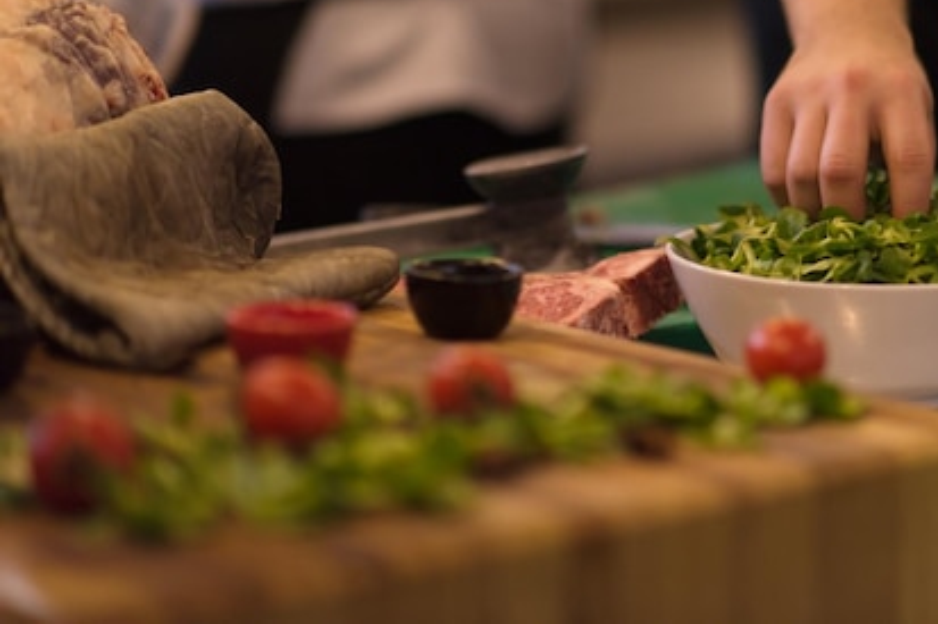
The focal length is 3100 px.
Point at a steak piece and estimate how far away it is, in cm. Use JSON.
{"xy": [605, 293], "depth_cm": 159.6}
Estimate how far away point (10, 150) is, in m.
1.441
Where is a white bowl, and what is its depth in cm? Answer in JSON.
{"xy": [882, 323], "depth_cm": 150.8}
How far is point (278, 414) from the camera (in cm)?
124.5
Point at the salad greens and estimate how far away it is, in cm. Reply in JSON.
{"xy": [880, 243], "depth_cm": 154.8}
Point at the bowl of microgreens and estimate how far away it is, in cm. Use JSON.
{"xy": [877, 287], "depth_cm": 150.1}
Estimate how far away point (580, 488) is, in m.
1.234
